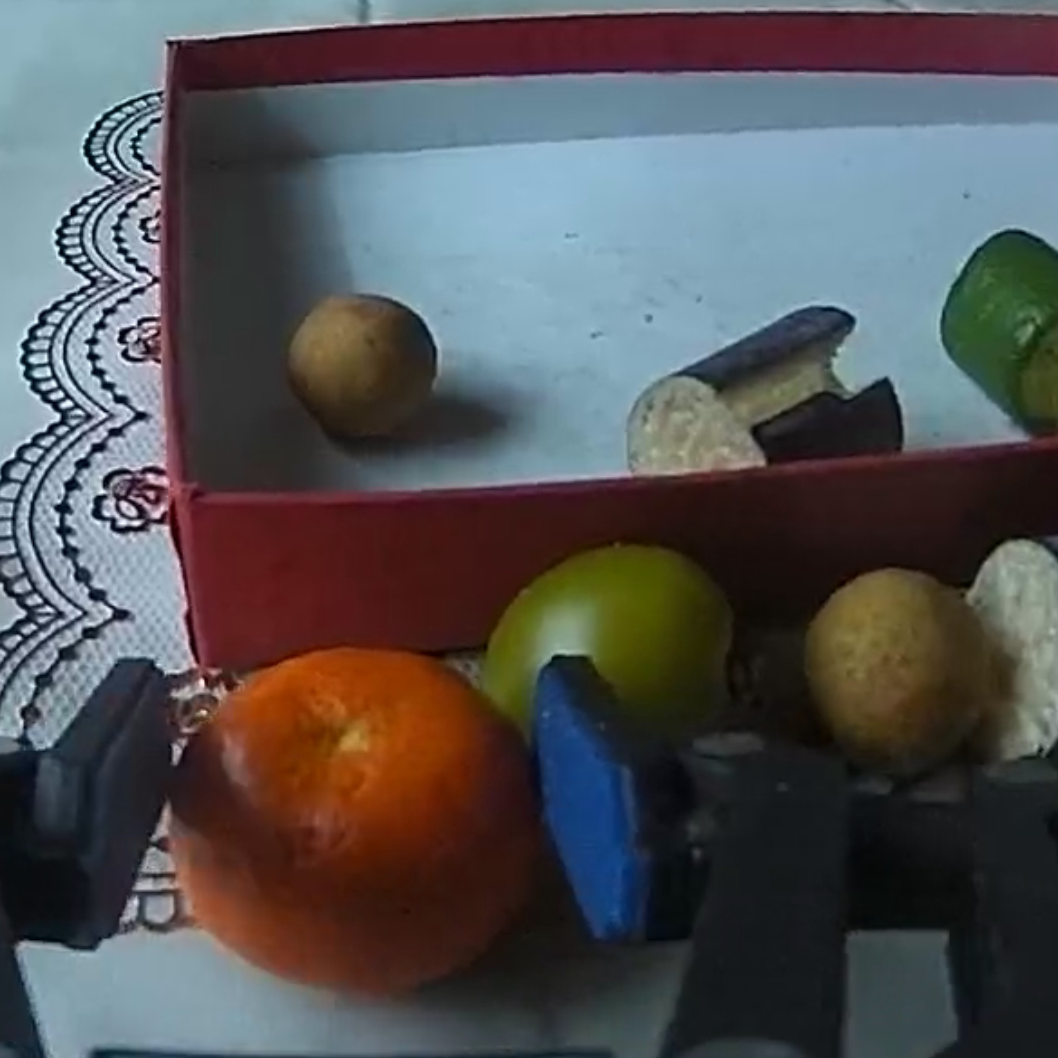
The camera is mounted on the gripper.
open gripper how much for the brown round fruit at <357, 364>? about 3 centimeters
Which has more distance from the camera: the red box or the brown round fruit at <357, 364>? the red box
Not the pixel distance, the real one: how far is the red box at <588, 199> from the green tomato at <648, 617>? about 17 centimeters
